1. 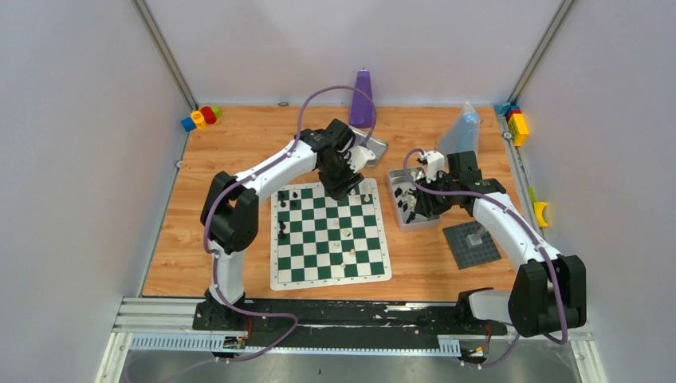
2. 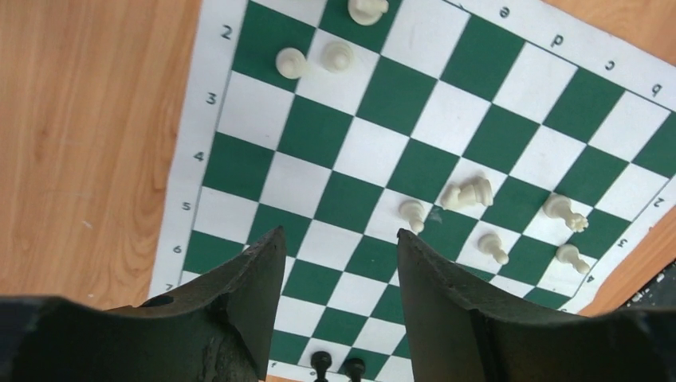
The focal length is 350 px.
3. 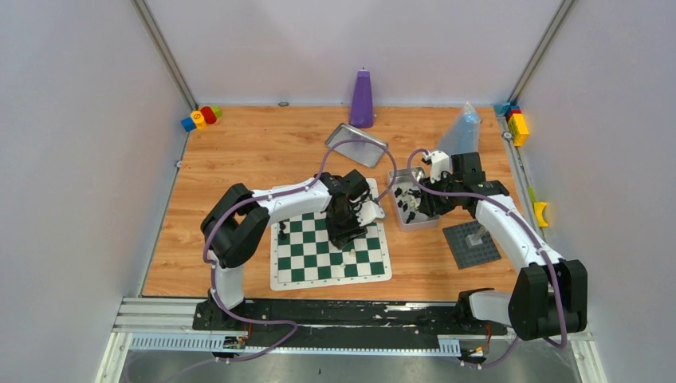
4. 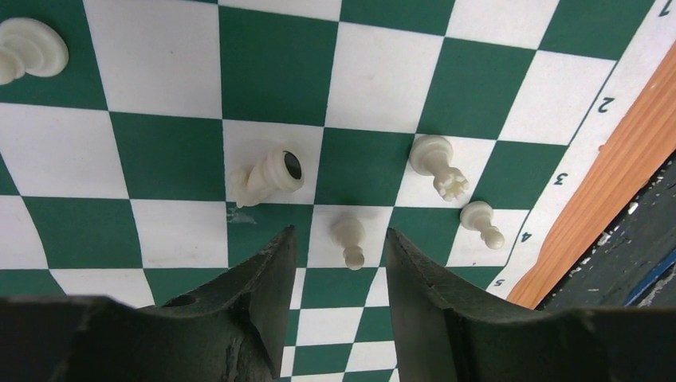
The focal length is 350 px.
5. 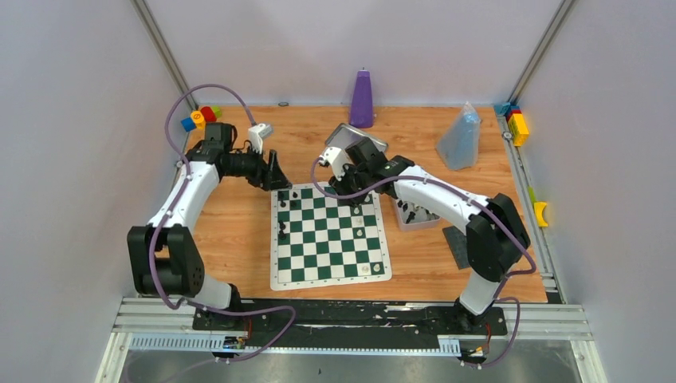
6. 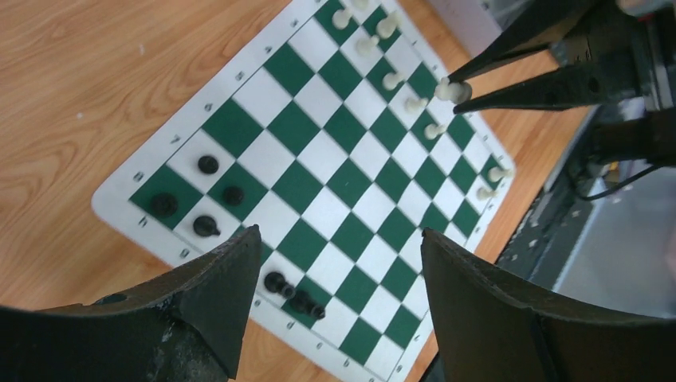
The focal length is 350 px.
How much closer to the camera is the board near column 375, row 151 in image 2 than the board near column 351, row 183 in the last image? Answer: 120 millimetres
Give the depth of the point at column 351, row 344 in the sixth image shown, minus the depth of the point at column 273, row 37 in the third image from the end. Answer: 224 millimetres
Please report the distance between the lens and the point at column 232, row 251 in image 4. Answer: 160 millimetres
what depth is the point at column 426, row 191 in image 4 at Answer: 157 millimetres
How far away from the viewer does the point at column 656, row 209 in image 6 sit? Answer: 675 millimetres
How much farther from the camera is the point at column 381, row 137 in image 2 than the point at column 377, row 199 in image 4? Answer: 58 millimetres
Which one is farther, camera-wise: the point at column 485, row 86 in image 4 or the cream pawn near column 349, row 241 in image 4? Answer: the cream pawn near column 349, row 241 in image 4
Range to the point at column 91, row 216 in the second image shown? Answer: 227 millimetres
